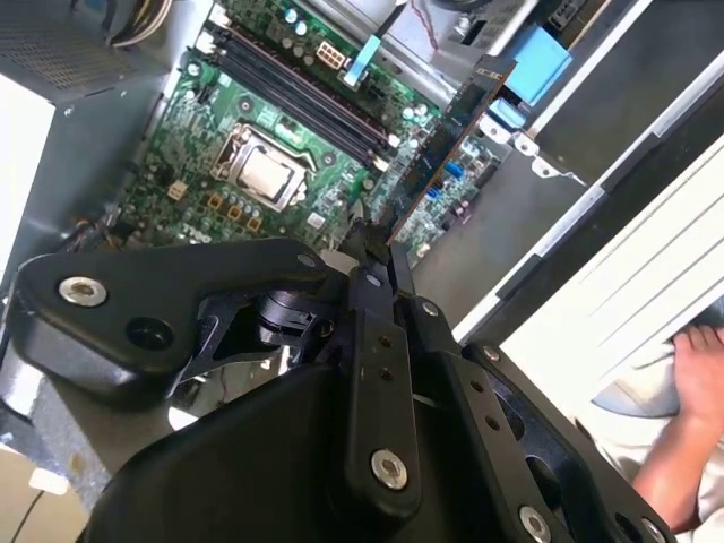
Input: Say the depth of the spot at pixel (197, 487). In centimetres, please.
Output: 5.5 cm
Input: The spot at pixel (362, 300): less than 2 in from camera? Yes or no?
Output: no
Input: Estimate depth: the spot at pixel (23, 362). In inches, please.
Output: 2.6 in
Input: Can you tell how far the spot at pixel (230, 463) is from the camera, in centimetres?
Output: 6.0 cm
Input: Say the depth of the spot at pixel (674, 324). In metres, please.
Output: 0.481 m
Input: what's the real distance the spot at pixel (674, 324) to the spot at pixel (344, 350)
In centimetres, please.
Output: 52.3 cm
